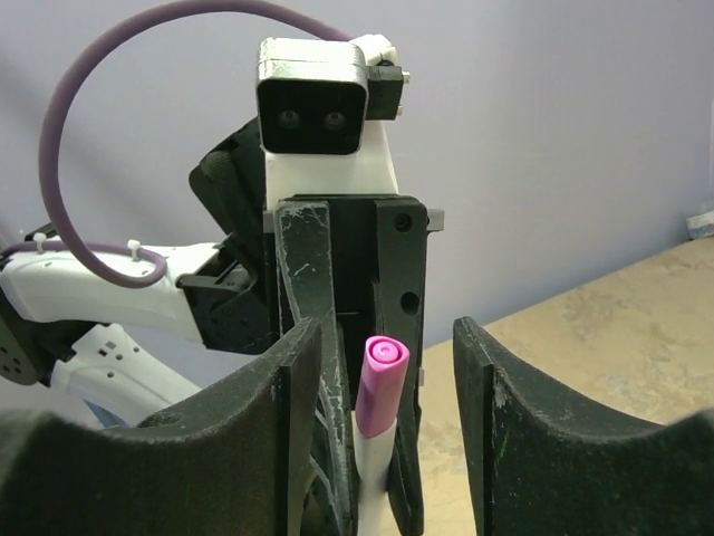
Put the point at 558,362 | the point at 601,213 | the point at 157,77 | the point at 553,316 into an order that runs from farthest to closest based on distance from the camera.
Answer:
1. the point at 601,213
2. the point at 553,316
3. the point at 558,362
4. the point at 157,77

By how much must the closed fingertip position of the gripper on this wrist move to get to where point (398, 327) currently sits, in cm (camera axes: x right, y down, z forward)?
(0.7, 0.5, 3.7)

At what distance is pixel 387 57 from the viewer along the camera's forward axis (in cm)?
20.3

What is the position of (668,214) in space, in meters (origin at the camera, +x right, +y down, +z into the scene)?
(0.541, -0.092, 0.795)

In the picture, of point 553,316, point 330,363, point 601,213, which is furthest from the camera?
point 601,213

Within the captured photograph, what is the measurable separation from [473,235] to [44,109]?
1.932ft

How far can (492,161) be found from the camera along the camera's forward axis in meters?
0.707

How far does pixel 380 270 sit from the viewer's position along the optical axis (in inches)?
7.48

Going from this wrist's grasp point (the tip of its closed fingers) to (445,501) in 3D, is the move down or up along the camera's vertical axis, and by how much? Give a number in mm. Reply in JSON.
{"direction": "down", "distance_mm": 242}

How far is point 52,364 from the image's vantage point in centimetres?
44.0

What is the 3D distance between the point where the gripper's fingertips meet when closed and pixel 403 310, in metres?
0.040

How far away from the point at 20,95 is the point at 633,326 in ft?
2.710

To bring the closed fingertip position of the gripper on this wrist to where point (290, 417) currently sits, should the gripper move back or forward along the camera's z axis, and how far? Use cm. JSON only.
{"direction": "back", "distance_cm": 4.7}

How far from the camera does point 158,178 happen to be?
2.102ft

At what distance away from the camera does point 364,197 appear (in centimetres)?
20.4

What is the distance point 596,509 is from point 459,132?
0.678 m

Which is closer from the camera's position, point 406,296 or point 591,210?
point 406,296

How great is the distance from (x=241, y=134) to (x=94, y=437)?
24.5 cm

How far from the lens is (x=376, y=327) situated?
0.185 meters

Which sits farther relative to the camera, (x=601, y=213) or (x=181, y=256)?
(x=601, y=213)

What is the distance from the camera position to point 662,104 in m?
0.711

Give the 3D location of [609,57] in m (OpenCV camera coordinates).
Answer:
(0.365, -0.304, 0.670)

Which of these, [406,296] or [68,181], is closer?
[406,296]

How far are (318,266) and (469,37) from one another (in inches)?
22.16

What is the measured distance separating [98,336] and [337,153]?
35.8cm

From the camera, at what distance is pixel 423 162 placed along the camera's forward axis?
27.19 inches

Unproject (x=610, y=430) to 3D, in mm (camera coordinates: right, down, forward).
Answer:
(34, 22, 62)
